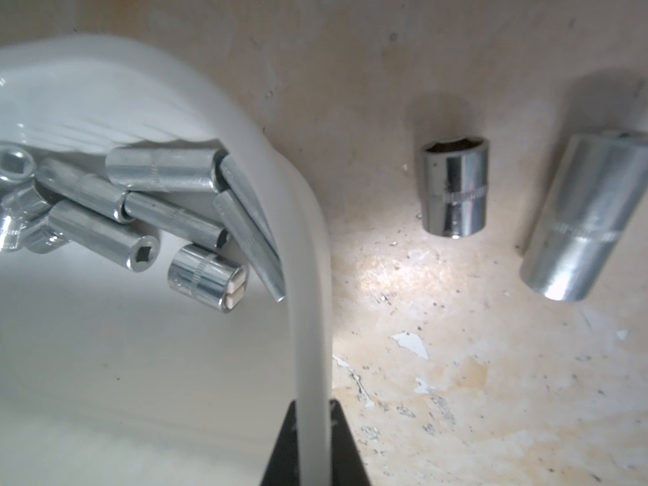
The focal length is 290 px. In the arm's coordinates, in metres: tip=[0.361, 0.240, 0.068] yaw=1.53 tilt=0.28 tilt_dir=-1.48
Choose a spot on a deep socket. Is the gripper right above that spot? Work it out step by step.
Deep socket: at (589, 214)
Going straight down, the gripper lands at: (338, 305)
Offset right in the picture ≈ 0.071 m
Offset up in the picture ≈ 0.060 m
Picture right, in the arm's axes = (cos(yaw), sin(yaw)) = (cos(1.53), sin(1.53)) = (0.041, 0.999)
Picture up, in the arm's axes = (-sin(yaw), cos(yaw)) = (-0.999, 0.041)
Move = offset right × picture right + offset up × picture up = 0.071 × (0.041, 0.999) + 0.060 × (-0.999, 0.041) = (-0.057, 0.073) m
Target = tip + move = (0.361, 0.240) + (-0.057, 0.073) = (0.304, 0.313) m
Distance to move = √((-0.057)² + 0.073²) = 0.093 m
Lined up (within 0.02 m)? 0.093 ≥ 0.02, so no
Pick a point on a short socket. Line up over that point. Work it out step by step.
Short socket: at (454, 192)
Going straight down, the gripper lands at: (338, 305)
Offset right in the picture ≈ 0.034 m
Offset up in the picture ≈ 0.062 m
Picture right, in the arm's axes = (cos(yaw), sin(yaw)) = (cos(1.53), sin(1.53)) = (0.041, 0.999)
Picture up, in the arm's axes = (-sin(yaw), cos(yaw)) = (-0.999, 0.041)
Move = offset right × picture right + offset up × picture up = 0.034 × (0.041, 0.999) + 0.062 × (-0.999, 0.041) = (-0.061, 0.037) m
Target = tip + move = (0.361, 0.240) + (-0.061, 0.037) = (0.300, 0.277) m
Distance to move = √((-0.061)² + 0.037²) = 0.071 m
Lined up already (within 0.02 m)? 0.071 ≥ 0.02, so no
